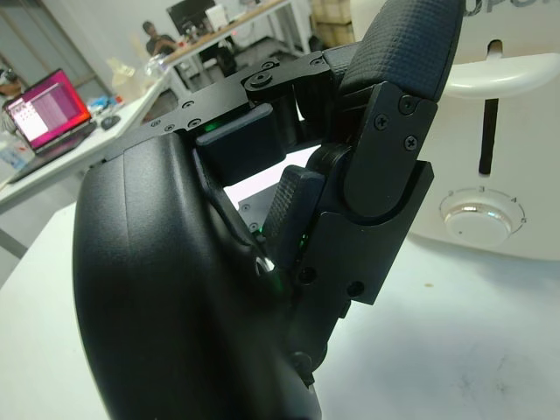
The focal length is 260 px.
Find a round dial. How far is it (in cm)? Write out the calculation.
Pixel: (481, 216)
Edges: (483, 187), (483, 247)
Span in the image = 247 − 187 = 60 px
Real span ≈ 3.2 cm
Distance = focal length × real span / span in the image = 260 × 3.2 / 60 = 13.9 cm
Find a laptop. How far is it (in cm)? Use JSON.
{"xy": [49, 114], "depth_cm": 100.4}
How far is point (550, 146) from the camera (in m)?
0.102
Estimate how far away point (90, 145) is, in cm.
87.3
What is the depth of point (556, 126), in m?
0.097
